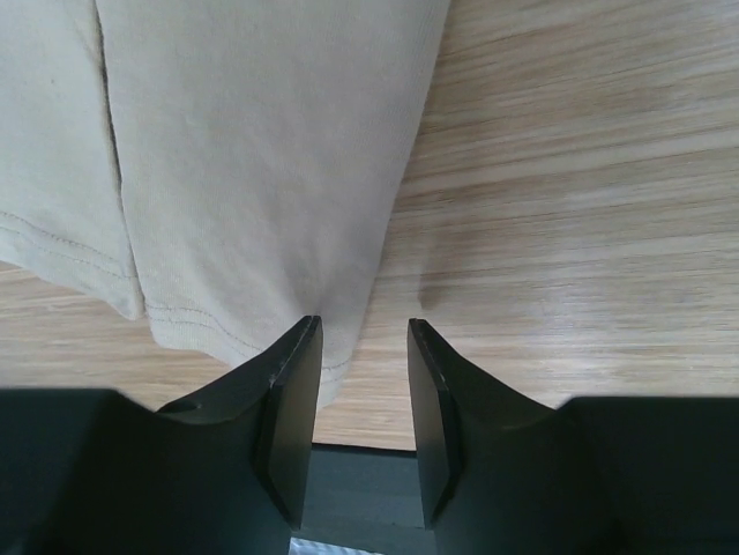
- the cloth at pixel 206,155 side relative to gripper (left/right): Left.
- the cloth at pixel 206,155 ahead of fingertips along the gripper's axis: 3.6 cm.
